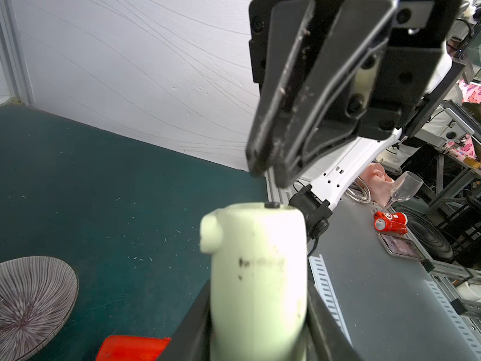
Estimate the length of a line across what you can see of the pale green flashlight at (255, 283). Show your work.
Real size ≈ 3.6 cm
Edges: (210, 284), (307, 283)
Apparent size = √((307 - 210)² + (284 - 283)²) = 97 px
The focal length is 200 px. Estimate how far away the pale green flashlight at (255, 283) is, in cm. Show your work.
Distance from the camera = focal length × real size / apparent size = 200 × 3.6 / 97 = 7.4 cm
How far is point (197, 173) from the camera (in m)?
0.582
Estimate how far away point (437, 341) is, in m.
0.442
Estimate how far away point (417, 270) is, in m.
0.603
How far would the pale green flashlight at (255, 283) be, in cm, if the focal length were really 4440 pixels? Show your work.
Distance from the camera = focal length × real size / apparent size = 4440 × 3.6 / 97 = 164.8 cm
